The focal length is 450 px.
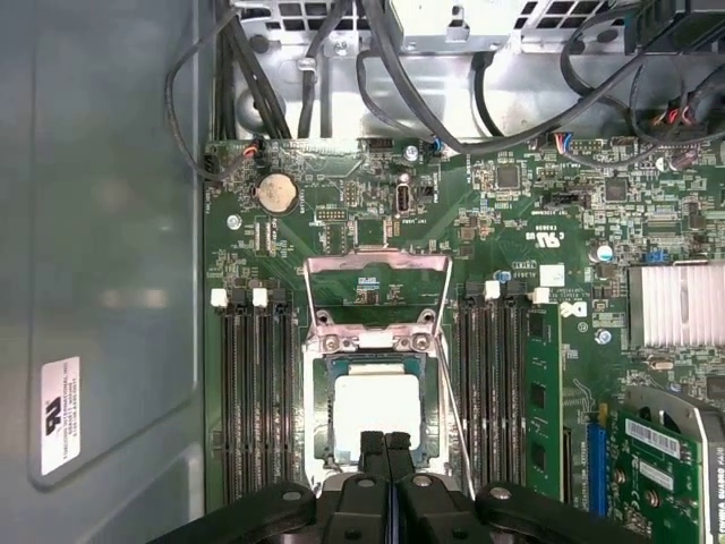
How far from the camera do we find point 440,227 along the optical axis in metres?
0.238

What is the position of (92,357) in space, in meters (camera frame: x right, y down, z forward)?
(-0.086, 0.026, 0.143)

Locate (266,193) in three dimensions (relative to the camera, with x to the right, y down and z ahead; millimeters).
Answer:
(-48, -43, 233)

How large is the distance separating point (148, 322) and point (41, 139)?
8.3cm

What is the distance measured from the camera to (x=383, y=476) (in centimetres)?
12.1

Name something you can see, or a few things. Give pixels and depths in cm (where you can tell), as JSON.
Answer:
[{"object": "thin wire locking lever", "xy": [452, 397]}, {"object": "cpu cover", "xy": [376, 266], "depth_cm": 23.7}, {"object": "case wall", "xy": [103, 285], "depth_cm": 15.0}]

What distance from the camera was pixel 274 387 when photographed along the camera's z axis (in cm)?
23.5

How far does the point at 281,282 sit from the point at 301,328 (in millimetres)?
26

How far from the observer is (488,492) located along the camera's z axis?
0.105 meters

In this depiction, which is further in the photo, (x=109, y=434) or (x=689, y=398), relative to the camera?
(x=689, y=398)

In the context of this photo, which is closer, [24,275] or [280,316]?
[24,275]

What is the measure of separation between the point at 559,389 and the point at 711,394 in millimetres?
101

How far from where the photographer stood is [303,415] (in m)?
0.234

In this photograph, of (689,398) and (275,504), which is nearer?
(275,504)

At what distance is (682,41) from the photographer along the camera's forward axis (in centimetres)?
18.6

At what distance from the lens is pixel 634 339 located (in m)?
0.233

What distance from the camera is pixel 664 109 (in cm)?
24.3

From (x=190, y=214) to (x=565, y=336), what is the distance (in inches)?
8.07
